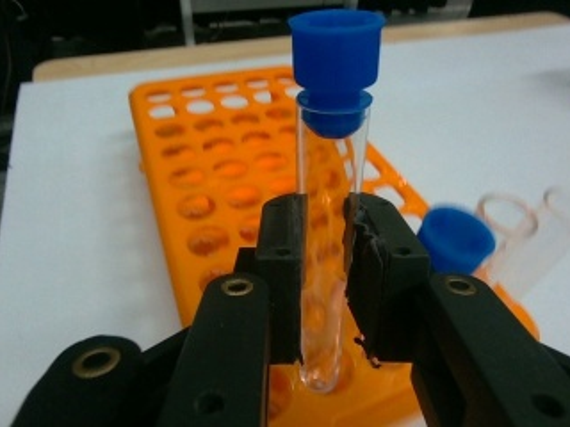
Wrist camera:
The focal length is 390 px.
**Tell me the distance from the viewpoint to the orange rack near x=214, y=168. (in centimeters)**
It's about 20.3 cm away.

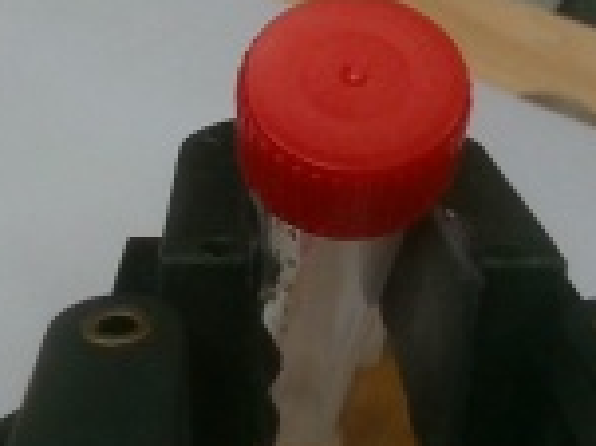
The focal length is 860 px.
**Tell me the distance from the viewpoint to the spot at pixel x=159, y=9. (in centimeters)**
It's about 39.5 cm away.

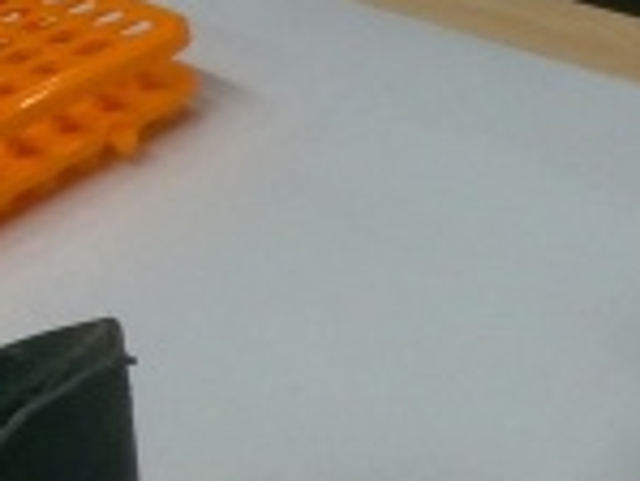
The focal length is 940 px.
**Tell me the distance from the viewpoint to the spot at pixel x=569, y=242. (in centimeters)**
It's about 34.8 cm away.

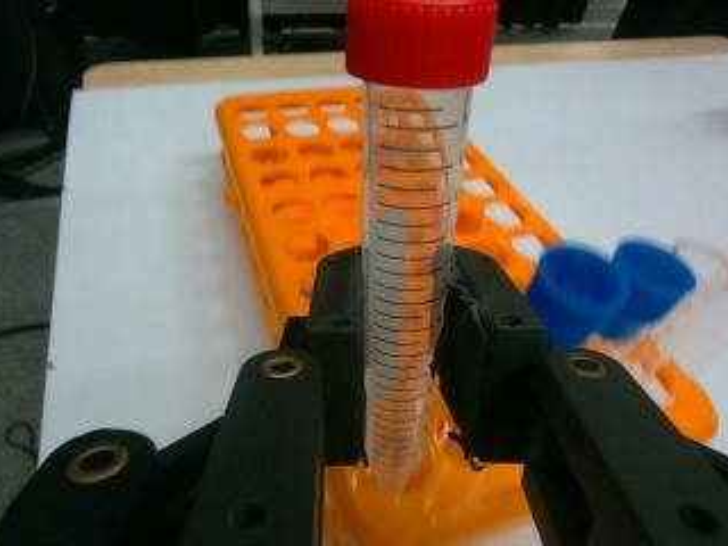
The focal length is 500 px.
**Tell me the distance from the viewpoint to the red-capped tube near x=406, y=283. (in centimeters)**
It's about 8.3 cm away.

